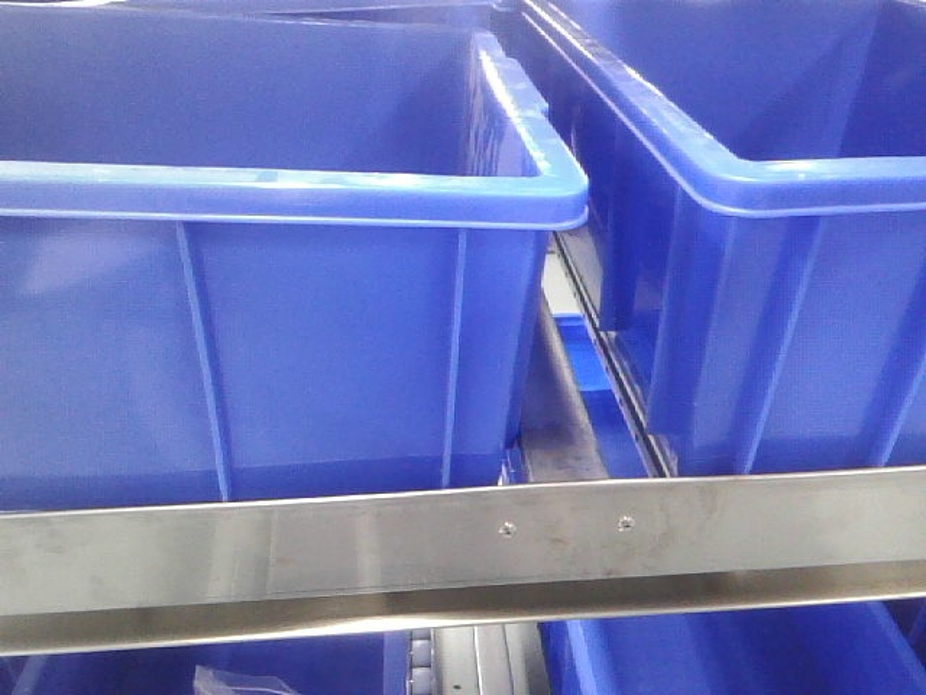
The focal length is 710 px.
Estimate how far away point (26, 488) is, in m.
0.32
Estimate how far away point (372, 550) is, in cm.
34.3
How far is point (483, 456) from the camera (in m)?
0.34
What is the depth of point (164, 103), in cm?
55.0
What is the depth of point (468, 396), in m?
0.32
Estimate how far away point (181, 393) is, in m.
0.30
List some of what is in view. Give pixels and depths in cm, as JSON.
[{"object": "stainless steel shelf rail", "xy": [167, 574], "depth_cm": 34.3}]
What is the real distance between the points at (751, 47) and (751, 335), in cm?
49.5
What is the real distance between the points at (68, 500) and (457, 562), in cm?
18.5
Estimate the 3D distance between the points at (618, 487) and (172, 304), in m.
0.21
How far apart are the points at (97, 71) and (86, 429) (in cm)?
35.2
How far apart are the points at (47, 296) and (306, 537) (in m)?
0.15
